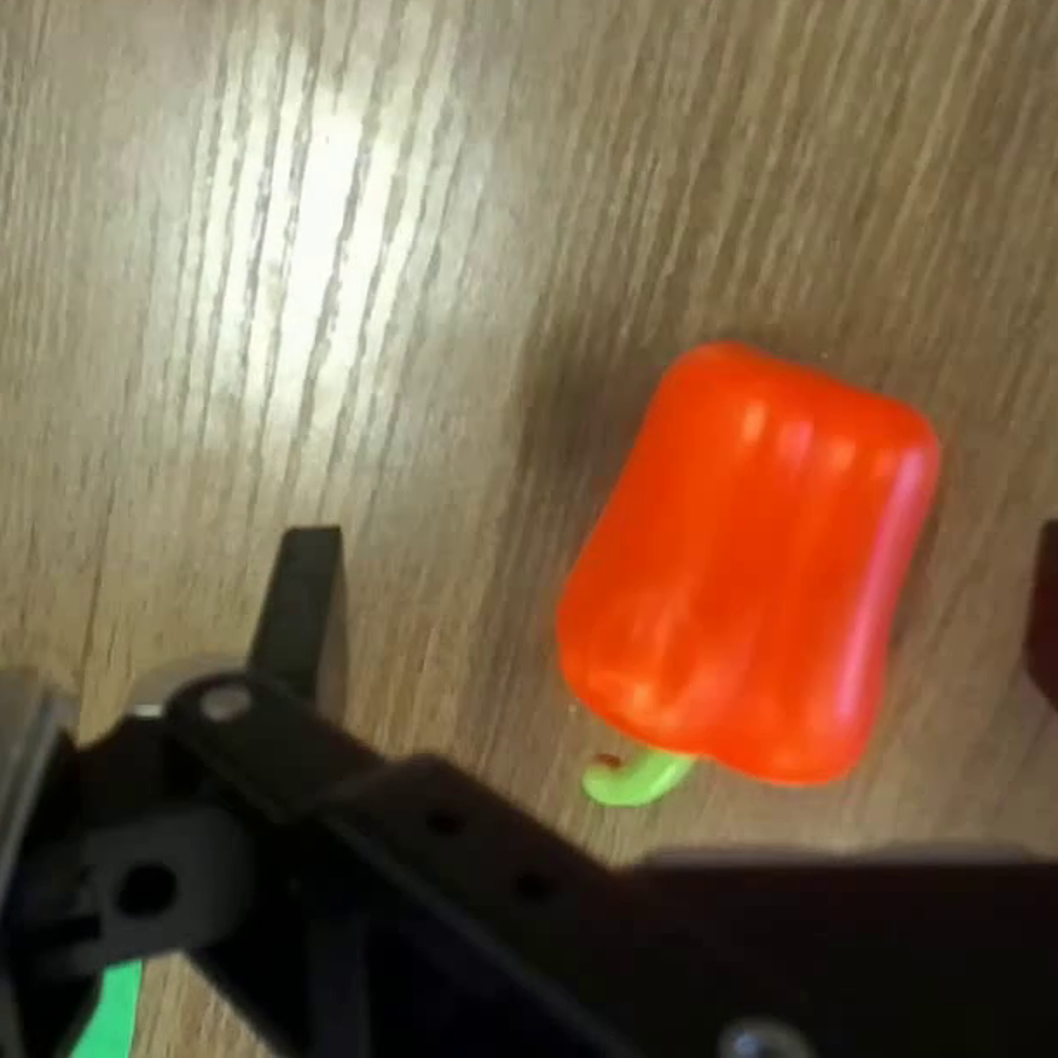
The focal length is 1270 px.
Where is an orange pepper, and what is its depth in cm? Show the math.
Pixel: (743, 575)
Edges: (580, 550), (890, 631)
Span in pixels = √((890 − 580)² + (631 − 550)²) = 320 px
Real span ≈ 4.3 cm
Depth = focal length × real span ÷ span in pixels = 1270 × 4.3 ÷ 320 = 17.1 cm
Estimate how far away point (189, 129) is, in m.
0.216
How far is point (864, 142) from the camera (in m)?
0.201
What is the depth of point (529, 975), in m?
0.076
